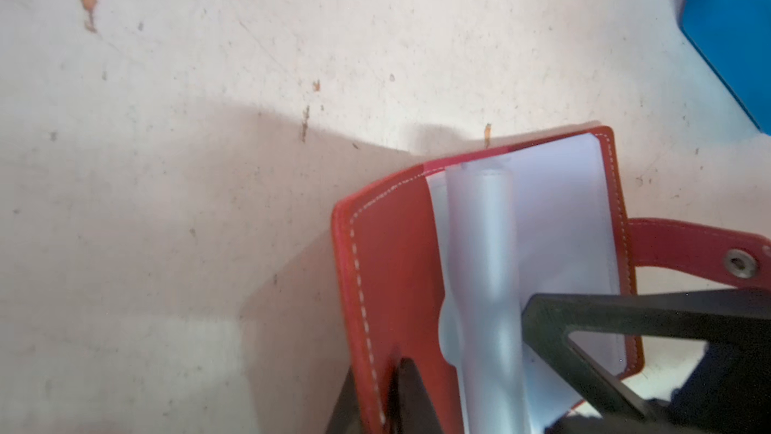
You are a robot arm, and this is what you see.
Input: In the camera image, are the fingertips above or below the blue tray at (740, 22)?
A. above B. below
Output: B. below
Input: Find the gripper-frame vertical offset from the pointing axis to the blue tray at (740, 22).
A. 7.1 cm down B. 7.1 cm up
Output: B. 7.1 cm up
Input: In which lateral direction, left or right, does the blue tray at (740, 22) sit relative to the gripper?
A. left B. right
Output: B. right
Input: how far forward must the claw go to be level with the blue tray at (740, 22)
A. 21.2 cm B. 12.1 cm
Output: B. 12.1 cm
